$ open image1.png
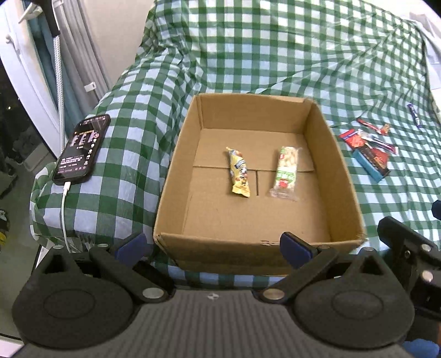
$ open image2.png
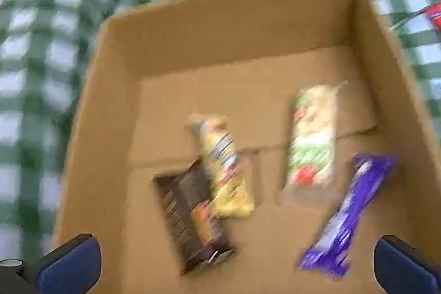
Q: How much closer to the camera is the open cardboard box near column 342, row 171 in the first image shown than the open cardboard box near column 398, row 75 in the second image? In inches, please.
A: 1.8 inches
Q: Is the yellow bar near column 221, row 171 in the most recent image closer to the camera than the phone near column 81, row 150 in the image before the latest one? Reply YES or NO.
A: NO
